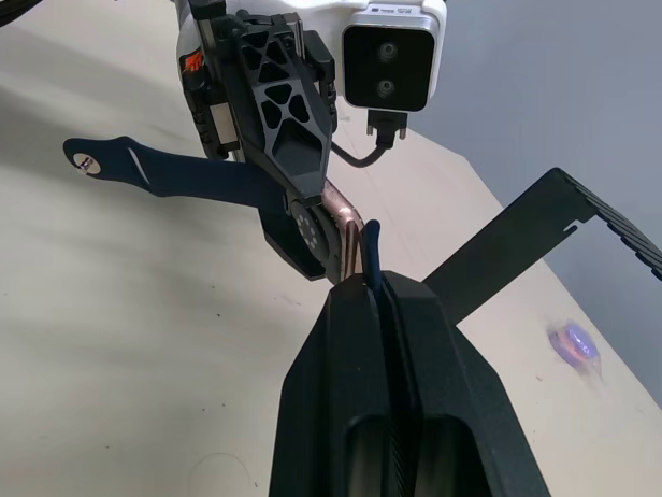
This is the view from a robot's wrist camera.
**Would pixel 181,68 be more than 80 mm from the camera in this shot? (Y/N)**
Y

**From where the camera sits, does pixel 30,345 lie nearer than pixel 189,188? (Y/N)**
N

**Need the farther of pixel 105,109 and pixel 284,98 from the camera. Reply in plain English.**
Pixel 105,109 is further away.

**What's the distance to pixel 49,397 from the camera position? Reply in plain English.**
Looks like 165 mm.

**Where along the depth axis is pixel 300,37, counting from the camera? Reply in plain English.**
161 mm.

